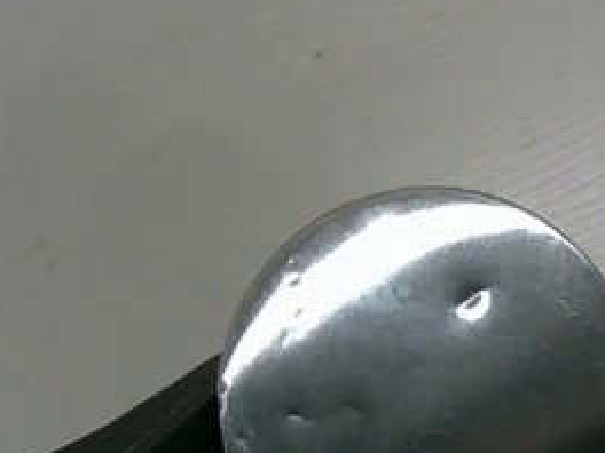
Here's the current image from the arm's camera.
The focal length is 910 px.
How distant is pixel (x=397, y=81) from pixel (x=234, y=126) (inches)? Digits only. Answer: 2.1
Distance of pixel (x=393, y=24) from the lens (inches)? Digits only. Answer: 11.6
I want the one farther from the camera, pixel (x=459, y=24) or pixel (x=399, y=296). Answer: pixel (x=459, y=24)
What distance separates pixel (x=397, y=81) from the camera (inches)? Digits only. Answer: 11.5
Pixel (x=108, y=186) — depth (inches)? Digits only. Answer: 11.9
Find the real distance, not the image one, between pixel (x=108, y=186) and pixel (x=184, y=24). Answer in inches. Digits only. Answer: 2.3
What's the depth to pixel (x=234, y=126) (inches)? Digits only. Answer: 11.7
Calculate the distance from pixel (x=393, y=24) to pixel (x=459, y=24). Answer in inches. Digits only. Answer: 0.9
